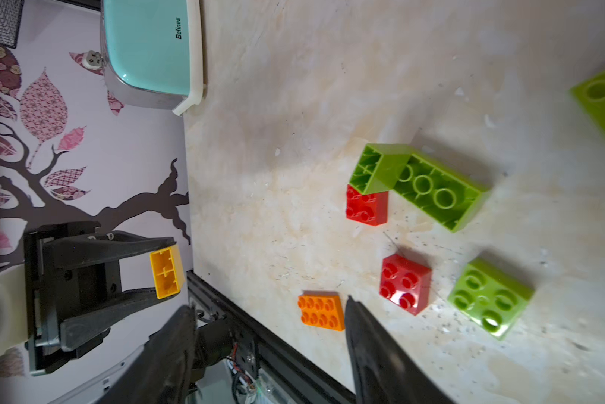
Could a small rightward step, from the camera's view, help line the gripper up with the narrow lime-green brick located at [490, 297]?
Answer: yes
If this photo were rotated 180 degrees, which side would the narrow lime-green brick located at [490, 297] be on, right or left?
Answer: left
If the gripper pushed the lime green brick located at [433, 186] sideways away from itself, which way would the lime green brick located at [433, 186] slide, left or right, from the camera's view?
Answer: right
